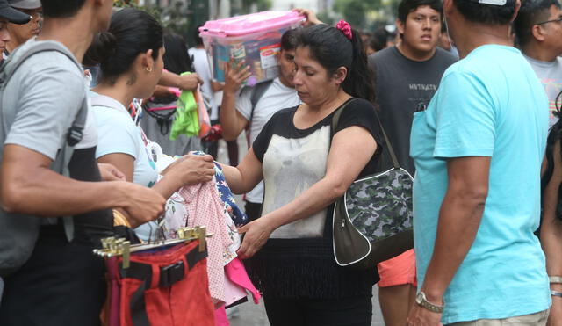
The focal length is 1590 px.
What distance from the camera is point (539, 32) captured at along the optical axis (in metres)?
8.73

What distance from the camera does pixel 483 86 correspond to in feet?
16.8

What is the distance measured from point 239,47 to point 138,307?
5.18 m

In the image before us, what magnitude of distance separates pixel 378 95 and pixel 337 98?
3209 mm

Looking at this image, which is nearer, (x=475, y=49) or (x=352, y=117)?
(x=475, y=49)

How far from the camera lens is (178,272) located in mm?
5108

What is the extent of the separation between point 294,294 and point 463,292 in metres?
1.91

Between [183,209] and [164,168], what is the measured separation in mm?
307

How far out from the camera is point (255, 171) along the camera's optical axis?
790 cm

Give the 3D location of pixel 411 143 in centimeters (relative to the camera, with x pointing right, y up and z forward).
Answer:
(46, 7, 559)

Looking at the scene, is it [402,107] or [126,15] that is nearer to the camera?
[126,15]

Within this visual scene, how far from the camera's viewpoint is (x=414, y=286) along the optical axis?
30.8ft

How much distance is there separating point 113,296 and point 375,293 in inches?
345

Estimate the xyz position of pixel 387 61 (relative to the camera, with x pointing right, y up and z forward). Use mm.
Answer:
(738, 705, 10995)

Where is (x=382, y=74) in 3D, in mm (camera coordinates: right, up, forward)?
(690, 603, 10804)

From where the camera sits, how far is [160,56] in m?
6.43

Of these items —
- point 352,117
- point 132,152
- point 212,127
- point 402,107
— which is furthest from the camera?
point 212,127

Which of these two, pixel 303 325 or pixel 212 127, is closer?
pixel 303 325

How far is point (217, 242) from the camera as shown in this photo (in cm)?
666

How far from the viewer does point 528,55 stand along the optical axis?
9003 millimetres

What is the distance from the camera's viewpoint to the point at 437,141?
5165 mm

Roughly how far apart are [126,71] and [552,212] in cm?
186

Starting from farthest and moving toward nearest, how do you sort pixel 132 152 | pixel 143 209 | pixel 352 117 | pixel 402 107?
pixel 402 107, pixel 352 117, pixel 132 152, pixel 143 209
